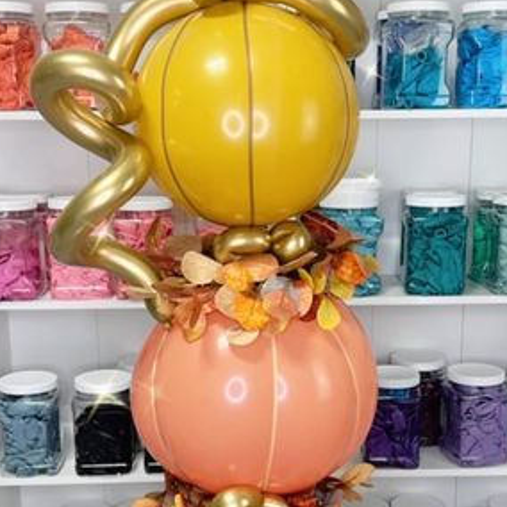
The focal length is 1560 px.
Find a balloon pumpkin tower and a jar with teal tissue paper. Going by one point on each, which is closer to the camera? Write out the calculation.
Balloon pumpkin tower: at (249, 366), depth ≈ 238.2 cm
Jar with teal tissue paper: at (359, 220), depth ≈ 326.6 cm
Comparison: 238.2 < 326.6
Answer: balloon pumpkin tower
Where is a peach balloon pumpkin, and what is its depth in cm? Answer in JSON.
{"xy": [256, 402], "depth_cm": 237.6}
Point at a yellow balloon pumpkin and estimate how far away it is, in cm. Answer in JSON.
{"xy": [247, 113], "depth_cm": 228.4}
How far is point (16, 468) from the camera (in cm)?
334.8
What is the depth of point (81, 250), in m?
2.384
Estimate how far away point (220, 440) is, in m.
2.391
